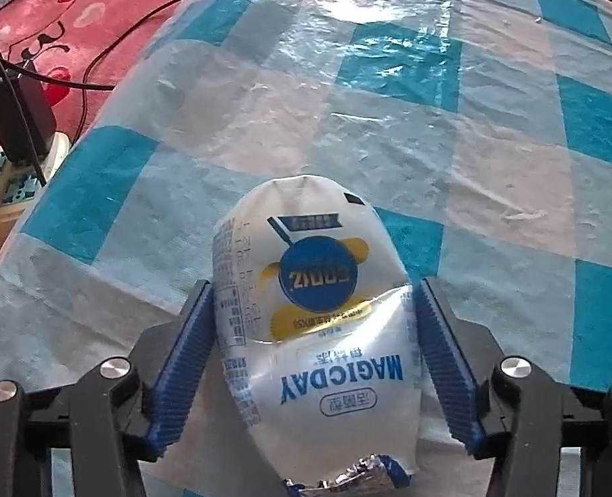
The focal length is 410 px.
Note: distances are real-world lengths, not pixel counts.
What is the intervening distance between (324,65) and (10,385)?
0.17 m

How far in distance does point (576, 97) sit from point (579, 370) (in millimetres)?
141

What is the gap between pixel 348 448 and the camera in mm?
91

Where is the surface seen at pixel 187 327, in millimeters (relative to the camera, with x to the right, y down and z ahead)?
(-29, 20, 98)

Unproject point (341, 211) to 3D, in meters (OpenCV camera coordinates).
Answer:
(0.010, -0.011, 0.119)

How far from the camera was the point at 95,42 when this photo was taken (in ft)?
1.14

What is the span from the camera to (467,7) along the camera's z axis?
19.7 cm

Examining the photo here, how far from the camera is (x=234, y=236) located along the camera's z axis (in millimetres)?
116

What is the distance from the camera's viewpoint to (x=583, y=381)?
11.6 cm

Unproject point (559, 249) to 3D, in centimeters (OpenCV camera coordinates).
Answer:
(9.7, 0.4, 13.7)

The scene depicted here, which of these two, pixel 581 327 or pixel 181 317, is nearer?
pixel 181 317

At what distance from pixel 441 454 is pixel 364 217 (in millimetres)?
78

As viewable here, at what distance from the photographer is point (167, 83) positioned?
0.521ft

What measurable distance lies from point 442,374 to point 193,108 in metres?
0.14

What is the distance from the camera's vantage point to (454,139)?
15.7 centimetres

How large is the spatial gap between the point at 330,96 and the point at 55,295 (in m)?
0.14

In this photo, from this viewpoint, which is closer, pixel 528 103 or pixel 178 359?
pixel 178 359

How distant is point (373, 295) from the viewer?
11.5cm

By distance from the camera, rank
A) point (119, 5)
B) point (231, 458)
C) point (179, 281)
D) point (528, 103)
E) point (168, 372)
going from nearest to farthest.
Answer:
point (168, 372) → point (231, 458) → point (179, 281) → point (528, 103) → point (119, 5)

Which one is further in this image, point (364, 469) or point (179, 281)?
point (179, 281)

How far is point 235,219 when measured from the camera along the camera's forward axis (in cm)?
11.8

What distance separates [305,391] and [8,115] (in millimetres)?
273

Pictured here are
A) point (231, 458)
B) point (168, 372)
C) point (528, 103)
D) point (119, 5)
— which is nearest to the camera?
point (168, 372)
